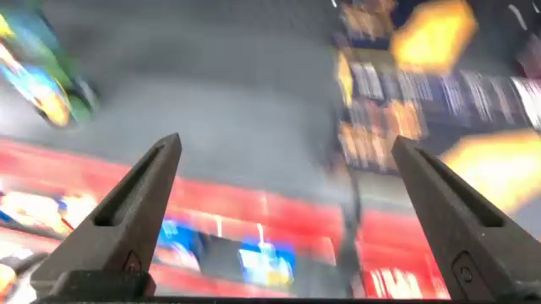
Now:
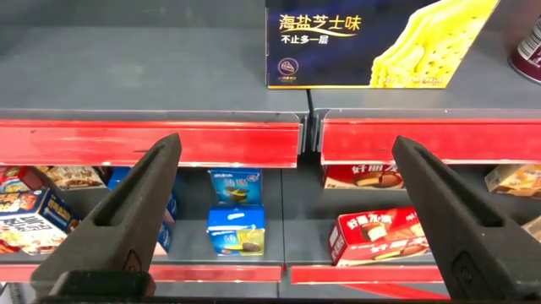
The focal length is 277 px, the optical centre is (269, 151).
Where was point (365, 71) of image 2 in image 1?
hidden
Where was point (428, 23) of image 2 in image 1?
[483, 156]
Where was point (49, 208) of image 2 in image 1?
hidden
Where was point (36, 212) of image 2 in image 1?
hidden
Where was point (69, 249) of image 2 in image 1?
on the gripper
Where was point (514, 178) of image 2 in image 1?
out of view
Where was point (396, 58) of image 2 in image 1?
hidden
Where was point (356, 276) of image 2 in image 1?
out of view
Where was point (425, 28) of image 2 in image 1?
[478, 159]
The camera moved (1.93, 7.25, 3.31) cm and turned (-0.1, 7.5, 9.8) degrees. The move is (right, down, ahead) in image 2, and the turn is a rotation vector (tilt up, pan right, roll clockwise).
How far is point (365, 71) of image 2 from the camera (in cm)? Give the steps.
Match in image 1: hidden, so can't triangulate
Estimated depth ≈ 23.5 cm
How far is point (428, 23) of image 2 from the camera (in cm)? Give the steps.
Match in image 1: (483, 156)
Lens distortion: small
Without the rotation = (483, 156) rotated by (0.1, -7.5, -9.8) degrees = (428, 125)
Parallax in y = 125 - 23 = 102 px
Pixels from centre = 125 - 151 = -26 px
Depth = (focal length * move down - pixels from centre * move ahead) / parallax = (277 * 7.25 - (-26) * 3.31) / 102 = (2008.25 - (-86.06)) / 102 = 2094.31 / 102 = 20.5 cm
